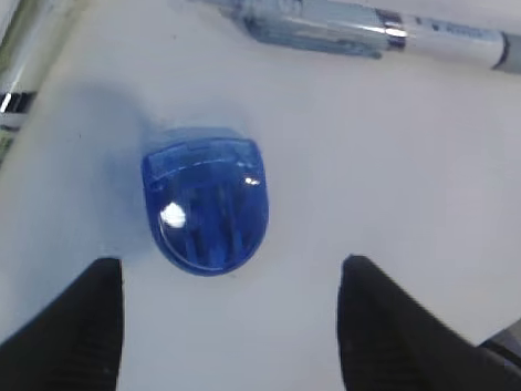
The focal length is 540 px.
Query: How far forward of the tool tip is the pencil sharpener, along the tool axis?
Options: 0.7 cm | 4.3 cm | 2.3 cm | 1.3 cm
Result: 4.3 cm
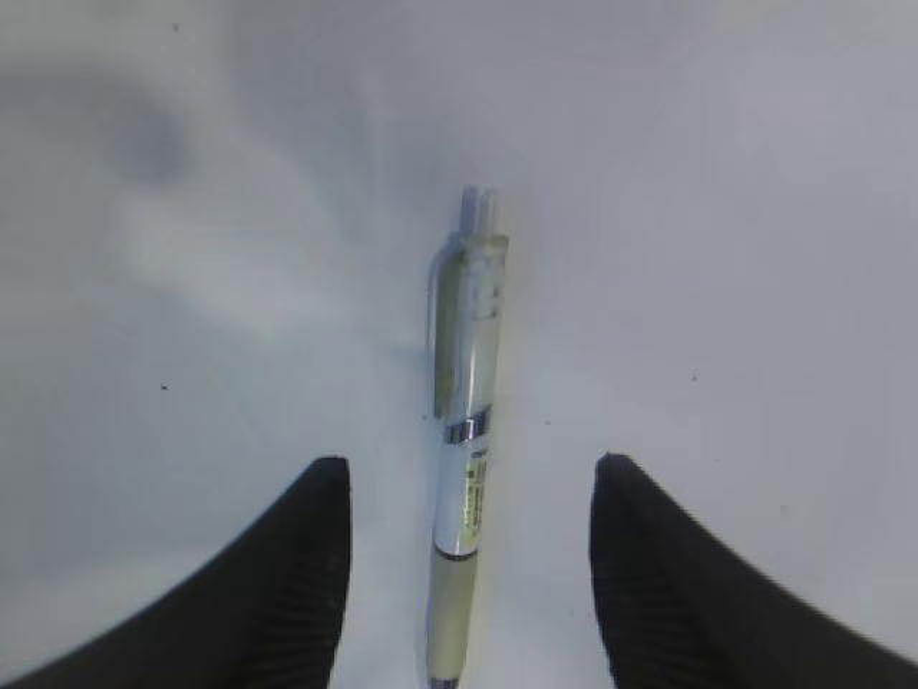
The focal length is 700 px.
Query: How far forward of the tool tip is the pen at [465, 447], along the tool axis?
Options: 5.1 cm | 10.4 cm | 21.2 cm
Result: 5.1 cm
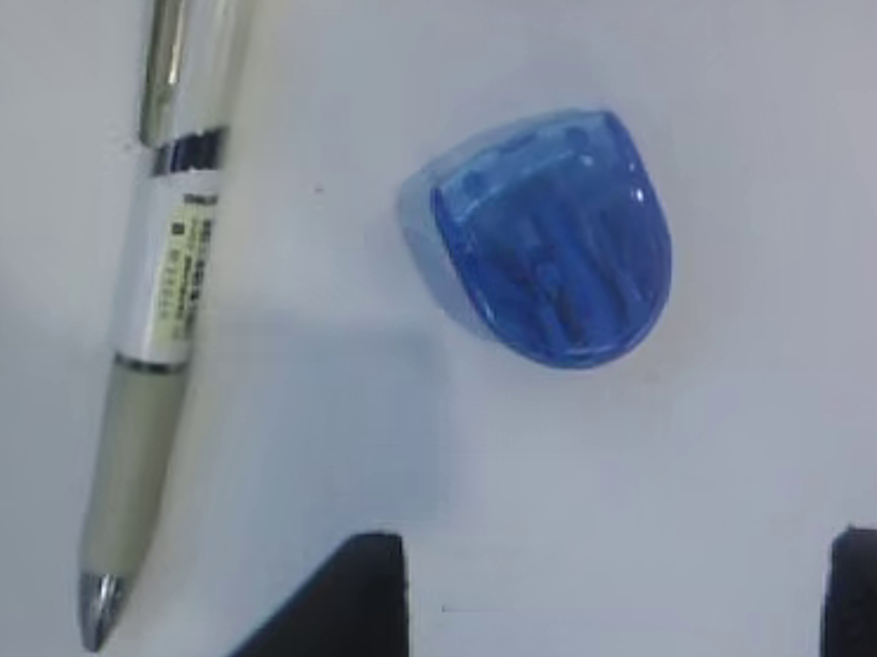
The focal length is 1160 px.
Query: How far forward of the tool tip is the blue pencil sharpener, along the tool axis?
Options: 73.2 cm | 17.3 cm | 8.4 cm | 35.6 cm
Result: 8.4 cm
